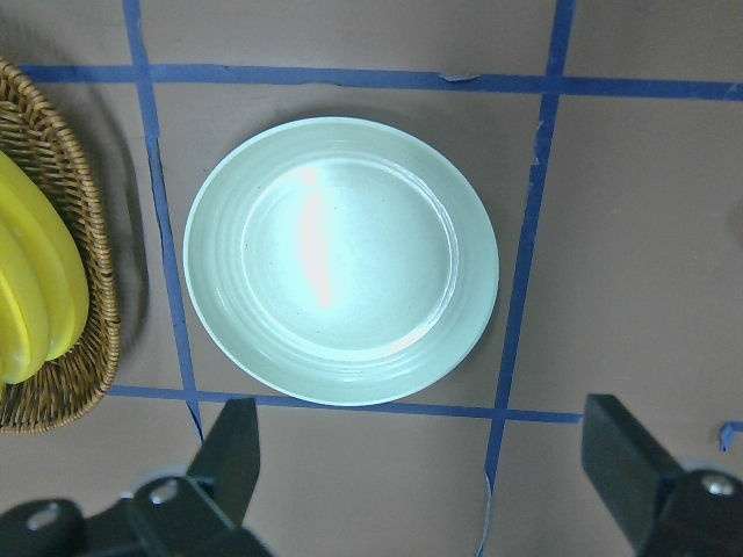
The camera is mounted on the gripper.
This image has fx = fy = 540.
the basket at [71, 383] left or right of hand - Left
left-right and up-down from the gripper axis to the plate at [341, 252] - Left: 4.1 cm / up: 1.4 cm
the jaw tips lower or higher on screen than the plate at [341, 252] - Lower
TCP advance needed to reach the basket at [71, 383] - 21.6 cm
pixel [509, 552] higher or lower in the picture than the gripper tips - Lower
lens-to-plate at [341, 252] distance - 35.2 cm
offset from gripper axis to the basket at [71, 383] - Left: 24.1 cm / down: 8.6 cm
